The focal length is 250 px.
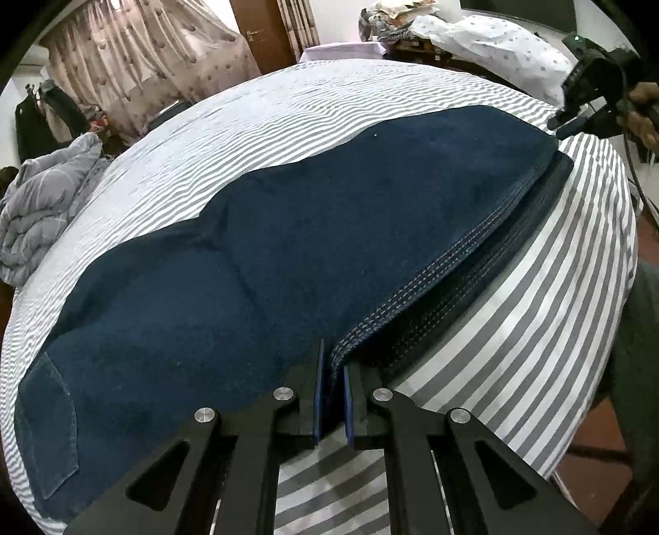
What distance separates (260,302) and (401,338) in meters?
0.085

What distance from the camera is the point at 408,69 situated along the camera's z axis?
59.3 cm

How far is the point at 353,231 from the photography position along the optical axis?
166 millimetres

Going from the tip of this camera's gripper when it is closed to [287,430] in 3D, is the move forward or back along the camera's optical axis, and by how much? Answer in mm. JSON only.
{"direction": "back", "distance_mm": 65}

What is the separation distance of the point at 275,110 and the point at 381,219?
0.424 m

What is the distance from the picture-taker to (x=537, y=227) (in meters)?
0.160

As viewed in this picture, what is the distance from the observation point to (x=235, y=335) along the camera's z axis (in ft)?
0.474

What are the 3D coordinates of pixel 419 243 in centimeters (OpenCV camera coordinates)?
(5.4, -2.1, 14.8)

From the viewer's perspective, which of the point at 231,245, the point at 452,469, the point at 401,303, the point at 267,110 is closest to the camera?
the point at 452,469

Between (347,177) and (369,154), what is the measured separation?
1.47 inches

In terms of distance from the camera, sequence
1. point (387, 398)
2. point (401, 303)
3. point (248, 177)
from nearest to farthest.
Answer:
1. point (387, 398)
2. point (401, 303)
3. point (248, 177)

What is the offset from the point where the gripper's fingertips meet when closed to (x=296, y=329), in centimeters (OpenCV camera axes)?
(-1.8, -0.7, 0.6)

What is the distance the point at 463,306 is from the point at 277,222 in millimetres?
142

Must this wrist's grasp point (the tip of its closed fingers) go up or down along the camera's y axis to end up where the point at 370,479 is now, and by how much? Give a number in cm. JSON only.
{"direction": "down", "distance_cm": 6.6}

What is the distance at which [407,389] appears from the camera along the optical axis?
0.118 m

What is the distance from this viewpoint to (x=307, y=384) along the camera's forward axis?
8.5 centimetres

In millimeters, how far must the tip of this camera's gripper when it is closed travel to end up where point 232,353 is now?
60

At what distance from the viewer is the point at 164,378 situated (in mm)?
137

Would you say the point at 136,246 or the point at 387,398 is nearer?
the point at 387,398

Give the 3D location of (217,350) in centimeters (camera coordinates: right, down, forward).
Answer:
(-6.9, 4.4, 14.1)

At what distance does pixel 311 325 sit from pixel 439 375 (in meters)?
0.075

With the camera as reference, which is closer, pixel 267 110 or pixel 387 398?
pixel 387 398

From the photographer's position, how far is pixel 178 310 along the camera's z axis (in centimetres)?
16.3

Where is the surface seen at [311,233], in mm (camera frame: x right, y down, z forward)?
(-12, -30, 172)

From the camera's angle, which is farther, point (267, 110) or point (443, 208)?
point (267, 110)

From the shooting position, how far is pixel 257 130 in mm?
369

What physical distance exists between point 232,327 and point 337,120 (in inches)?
13.08
